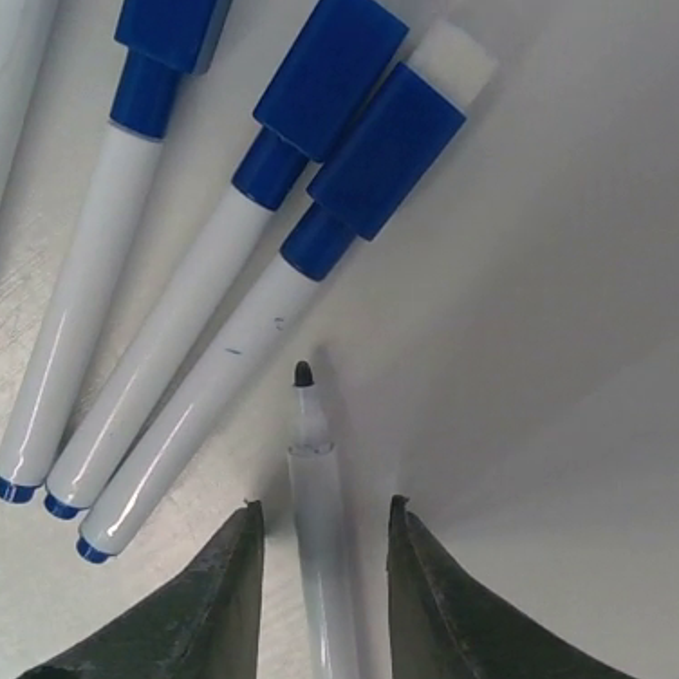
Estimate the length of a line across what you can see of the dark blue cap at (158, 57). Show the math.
Physical span ≈ 1.2 cm
Edge pixels: (124, 46), (201, 72)
Span in pixels = √((201 − 124)² + (72 − 46)²) = 81 px
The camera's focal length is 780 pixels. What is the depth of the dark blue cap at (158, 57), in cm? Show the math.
Depth = focal length × physical span ÷ span in pixels = 780 × 1.2 ÷ 81 = 11.6 cm
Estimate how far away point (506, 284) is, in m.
0.132
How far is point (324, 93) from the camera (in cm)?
11.3
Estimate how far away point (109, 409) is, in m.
0.139
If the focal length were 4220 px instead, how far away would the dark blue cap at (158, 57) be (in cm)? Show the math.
Depth = focal length × physical span ÷ span in pixels = 4220 × 1.2 ÷ 81 = 62.5 cm
